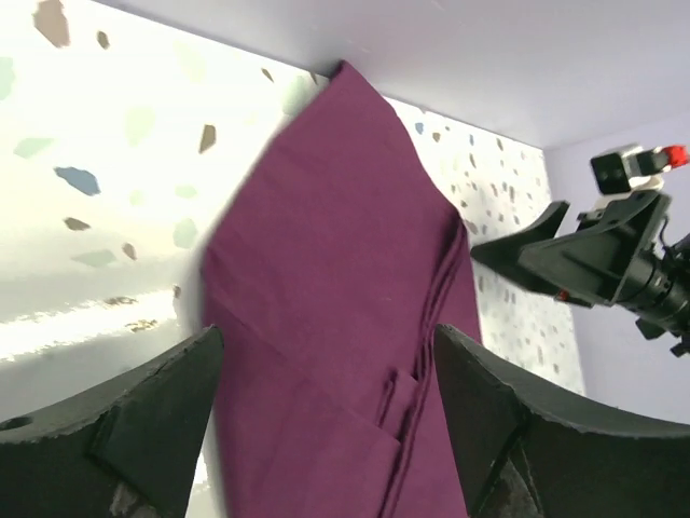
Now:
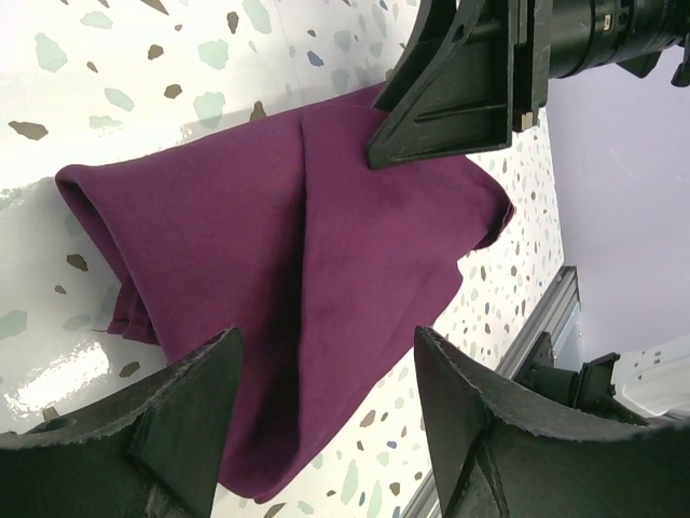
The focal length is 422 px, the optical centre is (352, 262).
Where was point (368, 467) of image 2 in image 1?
out of view
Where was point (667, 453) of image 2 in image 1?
on the gripper
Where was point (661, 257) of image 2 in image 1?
out of view
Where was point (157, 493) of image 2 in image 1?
on the gripper
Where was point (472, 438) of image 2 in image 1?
on the gripper
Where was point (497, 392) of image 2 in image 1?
on the gripper
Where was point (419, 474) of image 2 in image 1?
out of view
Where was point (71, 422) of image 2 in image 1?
on the gripper
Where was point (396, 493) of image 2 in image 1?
out of view
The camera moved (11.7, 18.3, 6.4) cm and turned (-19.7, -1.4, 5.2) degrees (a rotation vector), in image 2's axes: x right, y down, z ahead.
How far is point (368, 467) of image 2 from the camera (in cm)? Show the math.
Same point in image 1: out of view, so can't triangulate
Estimated depth ≈ 35.5 cm
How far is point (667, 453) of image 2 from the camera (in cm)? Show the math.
Same point in image 1: it moves with the camera, so can't triangulate
Estimated depth ≈ 3.9 cm
